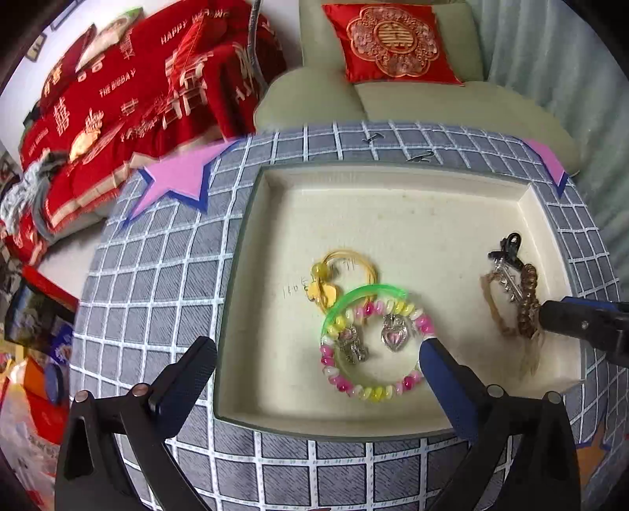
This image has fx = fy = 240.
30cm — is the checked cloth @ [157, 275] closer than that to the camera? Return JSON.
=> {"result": true}
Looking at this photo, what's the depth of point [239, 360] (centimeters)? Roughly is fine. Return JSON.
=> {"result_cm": 15}
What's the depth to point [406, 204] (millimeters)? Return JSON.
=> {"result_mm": 210}
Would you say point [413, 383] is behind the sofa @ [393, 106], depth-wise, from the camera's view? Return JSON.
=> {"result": false}
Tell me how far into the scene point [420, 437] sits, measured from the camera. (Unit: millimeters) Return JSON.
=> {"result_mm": 105}
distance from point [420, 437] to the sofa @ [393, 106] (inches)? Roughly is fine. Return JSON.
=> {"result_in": 25}
